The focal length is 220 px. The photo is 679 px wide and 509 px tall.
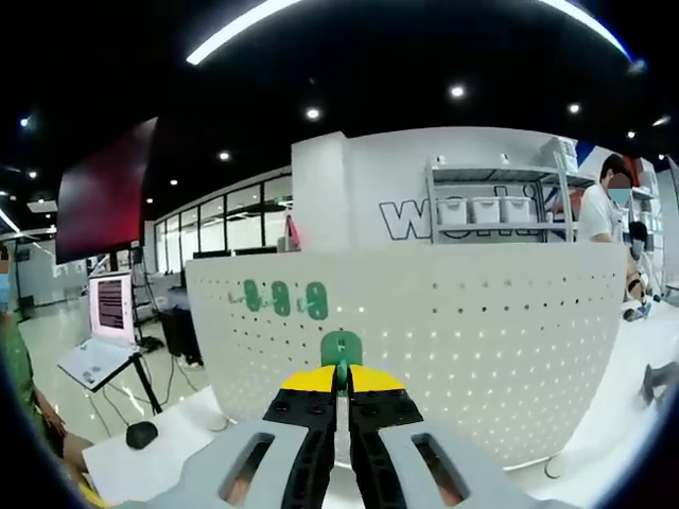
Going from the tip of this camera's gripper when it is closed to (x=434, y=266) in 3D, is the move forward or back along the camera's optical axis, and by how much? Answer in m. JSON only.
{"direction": "forward", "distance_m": 0.076}

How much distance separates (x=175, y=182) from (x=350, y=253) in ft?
17.707

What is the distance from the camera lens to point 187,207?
14.744 ft

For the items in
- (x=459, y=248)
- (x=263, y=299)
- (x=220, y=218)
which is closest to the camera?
(x=459, y=248)

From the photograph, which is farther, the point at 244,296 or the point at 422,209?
the point at 422,209

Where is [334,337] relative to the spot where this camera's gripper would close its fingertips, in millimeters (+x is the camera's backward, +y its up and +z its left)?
(-3, 10, 16)

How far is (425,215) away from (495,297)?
244.4cm

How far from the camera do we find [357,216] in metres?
2.710

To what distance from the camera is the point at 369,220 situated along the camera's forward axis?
2.657 meters

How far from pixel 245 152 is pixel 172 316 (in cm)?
285.6

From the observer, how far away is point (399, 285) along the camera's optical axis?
217 millimetres

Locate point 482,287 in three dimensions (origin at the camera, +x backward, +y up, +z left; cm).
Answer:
(-18.7, -2.5, -13.5)

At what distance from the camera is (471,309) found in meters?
0.193

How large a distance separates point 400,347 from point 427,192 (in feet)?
8.242

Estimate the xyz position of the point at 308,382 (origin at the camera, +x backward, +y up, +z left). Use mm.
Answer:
(-85, -51, 15)

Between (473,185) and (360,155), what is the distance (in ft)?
4.726

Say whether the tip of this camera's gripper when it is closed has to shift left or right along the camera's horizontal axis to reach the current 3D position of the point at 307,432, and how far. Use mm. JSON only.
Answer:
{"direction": "left", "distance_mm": 22}

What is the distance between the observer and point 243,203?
391.3 cm

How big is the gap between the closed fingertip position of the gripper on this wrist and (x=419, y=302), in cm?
10.7

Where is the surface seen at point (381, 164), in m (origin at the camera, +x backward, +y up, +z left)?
(-2.531, 1.196, -0.469)

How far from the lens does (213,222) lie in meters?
4.262

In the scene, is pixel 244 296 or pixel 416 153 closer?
pixel 244 296

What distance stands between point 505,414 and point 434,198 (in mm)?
1893

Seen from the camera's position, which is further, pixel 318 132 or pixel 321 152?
pixel 318 132

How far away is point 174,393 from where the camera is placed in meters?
1.300

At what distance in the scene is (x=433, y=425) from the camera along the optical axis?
0.052m

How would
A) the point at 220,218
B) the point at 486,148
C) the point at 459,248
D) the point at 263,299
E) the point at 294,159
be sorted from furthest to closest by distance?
the point at 220,218
the point at 294,159
the point at 486,148
the point at 263,299
the point at 459,248
